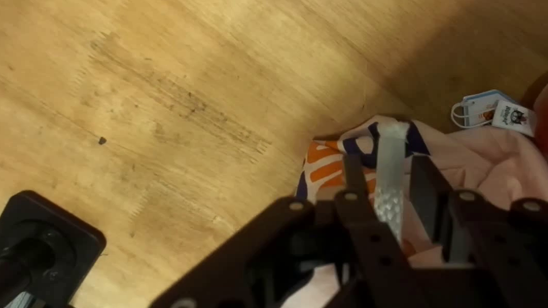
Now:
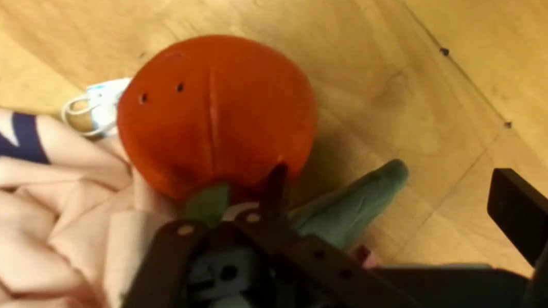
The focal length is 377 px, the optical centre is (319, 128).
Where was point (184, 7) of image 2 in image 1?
[485, 39]
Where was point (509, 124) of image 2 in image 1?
out of view
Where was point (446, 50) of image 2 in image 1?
out of view
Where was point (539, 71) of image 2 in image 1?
out of view
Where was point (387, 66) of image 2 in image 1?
out of view
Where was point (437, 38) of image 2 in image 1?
out of view
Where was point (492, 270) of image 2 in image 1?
on the gripper
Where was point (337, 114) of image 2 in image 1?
out of view
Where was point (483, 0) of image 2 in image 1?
out of view
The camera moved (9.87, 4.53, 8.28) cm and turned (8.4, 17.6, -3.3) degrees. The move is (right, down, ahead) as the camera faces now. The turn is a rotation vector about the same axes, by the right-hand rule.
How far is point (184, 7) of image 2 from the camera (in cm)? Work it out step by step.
Match in image 1: (485, 39)
Lens distortion: small
With the camera's turn undone = (485, 39) rotated by (-8.4, -17.6, 3.3) degrees = (360, 106)
Shift in x = 360 - 184 = 176 px
Pixels from centre = 360 - 319 = 41 px
Depth = (focal length * move right - pixels from centre * move ahead) / shift = (377 * 9.87 - 41 * 8.28) / 176 = (3720.99 - 339.48) / 176 = 3381.51 / 176 = 19.2 cm
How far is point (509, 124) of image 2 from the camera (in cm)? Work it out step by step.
Match in image 1: out of view, so can't triangulate
Estimated depth ≈ 25.1 cm
